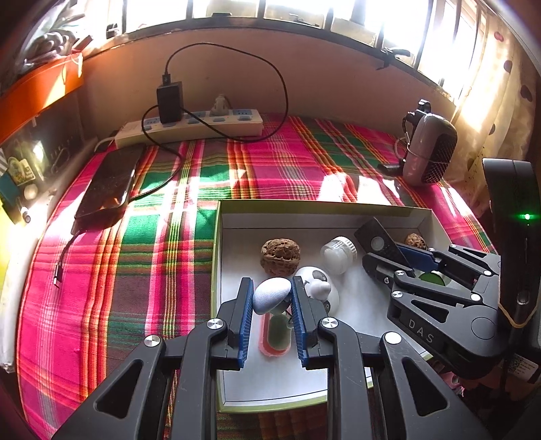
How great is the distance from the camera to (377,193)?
0.846ft

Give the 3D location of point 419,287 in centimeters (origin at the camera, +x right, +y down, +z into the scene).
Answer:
(9.6, 3.7, 10.6)

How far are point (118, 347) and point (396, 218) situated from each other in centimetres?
28.8

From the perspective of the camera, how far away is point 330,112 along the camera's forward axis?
0.42 metres

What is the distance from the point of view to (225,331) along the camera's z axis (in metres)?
0.08

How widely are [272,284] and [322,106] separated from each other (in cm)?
44.6

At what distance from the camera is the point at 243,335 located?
0.07 meters

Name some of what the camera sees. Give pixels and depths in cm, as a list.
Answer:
- shallow white box (427, 217): 20.3 cm
- plaid-covered desk (142, 257): 15.7 cm

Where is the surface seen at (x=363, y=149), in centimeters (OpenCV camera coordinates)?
(17.8, -15.4, 35.2)

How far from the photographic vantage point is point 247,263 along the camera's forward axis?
6.53 inches

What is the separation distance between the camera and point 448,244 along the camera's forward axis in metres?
0.17

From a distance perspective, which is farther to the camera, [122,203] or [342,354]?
[122,203]

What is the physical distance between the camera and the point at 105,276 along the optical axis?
13.8 cm

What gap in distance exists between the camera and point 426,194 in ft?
0.95

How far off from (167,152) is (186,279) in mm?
213

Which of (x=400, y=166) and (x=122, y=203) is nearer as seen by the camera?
(x=122, y=203)

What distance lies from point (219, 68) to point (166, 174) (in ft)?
0.84

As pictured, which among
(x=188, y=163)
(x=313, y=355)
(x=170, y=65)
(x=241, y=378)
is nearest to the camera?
(x=313, y=355)
